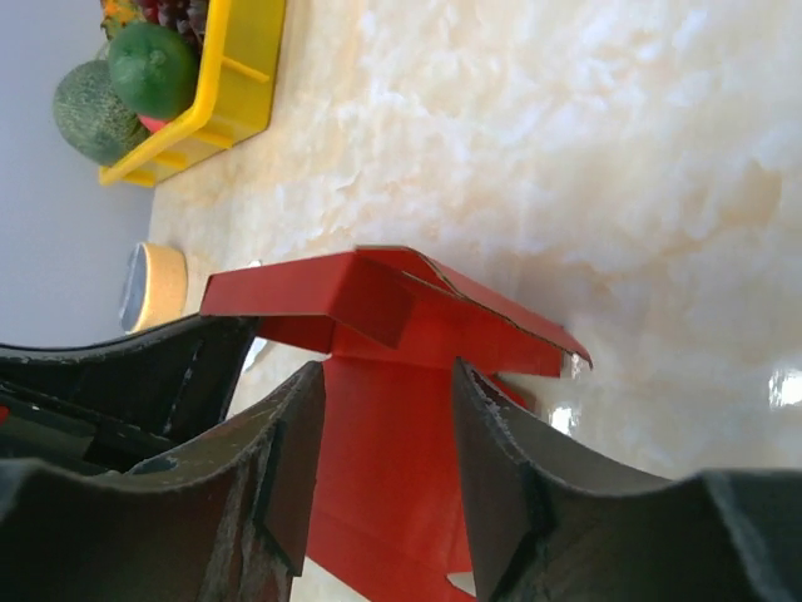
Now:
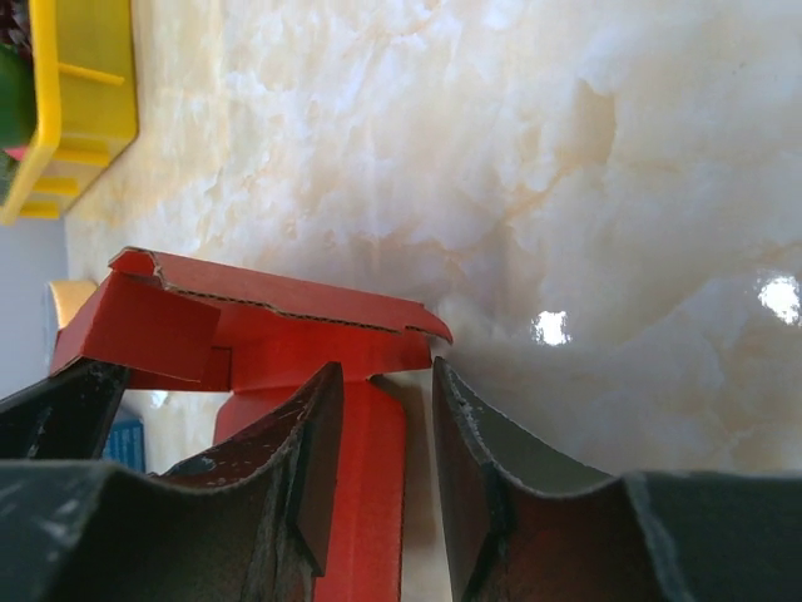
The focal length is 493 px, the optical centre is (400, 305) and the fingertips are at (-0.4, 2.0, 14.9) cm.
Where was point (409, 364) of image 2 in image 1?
[540, 370]
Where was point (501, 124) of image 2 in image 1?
[670, 181]
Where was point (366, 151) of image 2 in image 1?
[529, 181]
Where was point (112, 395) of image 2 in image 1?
[247, 338]
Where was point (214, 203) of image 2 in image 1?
[347, 200]
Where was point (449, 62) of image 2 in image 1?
[627, 123]
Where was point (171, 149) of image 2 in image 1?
[304, 146]
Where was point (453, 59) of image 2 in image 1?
[631, 122]
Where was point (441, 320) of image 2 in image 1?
[579, 341]
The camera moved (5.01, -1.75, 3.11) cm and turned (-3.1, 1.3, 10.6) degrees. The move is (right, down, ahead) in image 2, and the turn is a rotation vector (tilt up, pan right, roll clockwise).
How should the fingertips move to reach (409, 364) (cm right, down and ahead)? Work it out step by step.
In image 1: (540, 370)
Lens distortion: small
Without the rotation = (540, 370) rotated by (3.1, -1.3, -10.6) degrees = (534, 317)
Parallax in x = 534 - 409 = 125 px
Pixels from centre = 534 - 400 = 134 px
Depth = (focal length * move right - pixels from centre * move ahead) / parallax = (493 * 5.01 - 134 * 3.11) / 125 = (2469.93 - 416.74) / 125 = 2053.19 / 125 = 16.4 cm
Right of the camera = (x - centre x) * depth / focal length = (409 - 400) * 16.4 / 493 = 0.3 cm
Down from the camera = (y - centre y) * depth / focal length = (364 - 305) * 16.4 / 493 = 2.0 cm
Offset = (right, down, depth) - fingertips = (0.3, 2.0, 16.4) - (-0.4, 2.0, 14.9) = (0.7, 0.0, 1.5) cm
Would closing now pinch that exact spot? maybe
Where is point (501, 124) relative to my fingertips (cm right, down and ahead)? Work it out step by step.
In image 1: (670, 181)
Lens distortion: small
Without the rotation = (670, 181) rotated by (3.1, -1.3, -10.6) degrees = (630, 107)
Parallax in x = 630 - 501 = 129 px
Pixels from centre = 630 - 400 = 230 px
Depth = (focal length * move right - pixels from centre * move ahead) / parallax = (493 * 5.01 - 230 * 3.11) / 129 = (2469.93 - 715.3) / 129 = 1754.63 / 129 = 13.6 cm
Right of the camera = (x - centre x) * depth / focal length = (501 - 400) * 13.6 / 493 = 2.8 cm
Down from the camera = (y - centre y) * depth / focal length = (124 - 305) * 13.6 / 493 = -5.0 cm
Offset = (right, down, depth) - fingertips = (2.8, -5.0, 13.6) - (-0.4, 2.0, 14.9) = (3.2, -7.0, -1.3) cm
Would closing now pinch that exact spot? no
